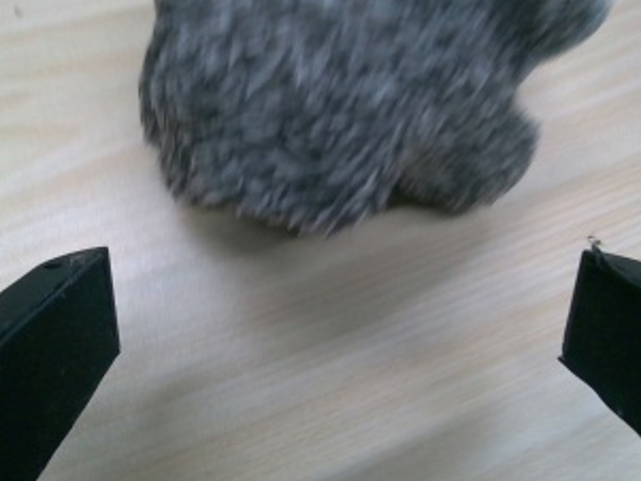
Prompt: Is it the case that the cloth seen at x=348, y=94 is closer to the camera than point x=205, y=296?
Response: yep

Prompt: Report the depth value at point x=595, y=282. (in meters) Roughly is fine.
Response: 0.08

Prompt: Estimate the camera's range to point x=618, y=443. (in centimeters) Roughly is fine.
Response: 11

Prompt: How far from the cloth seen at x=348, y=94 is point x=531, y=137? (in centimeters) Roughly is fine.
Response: 6

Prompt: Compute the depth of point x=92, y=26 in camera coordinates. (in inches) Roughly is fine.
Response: 7

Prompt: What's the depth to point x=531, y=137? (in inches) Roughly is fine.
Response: 5

